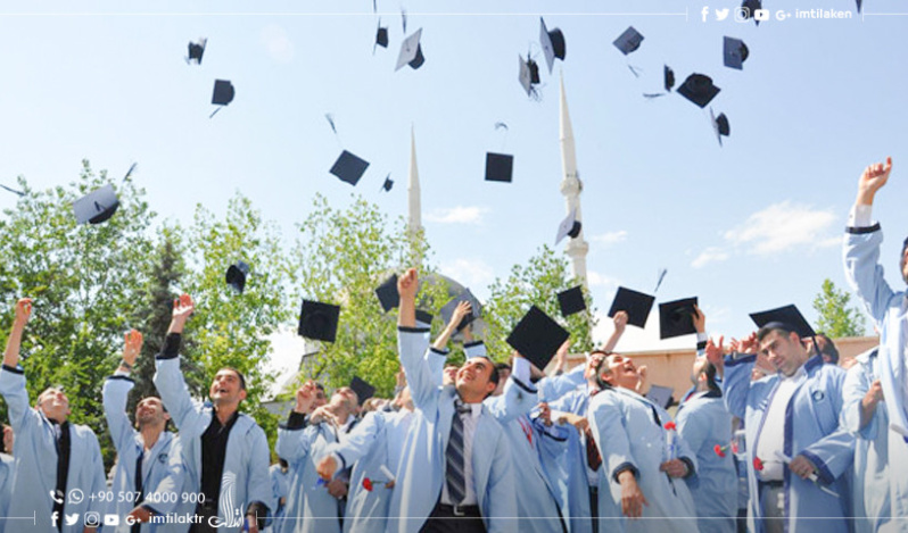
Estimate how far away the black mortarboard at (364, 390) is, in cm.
738.7
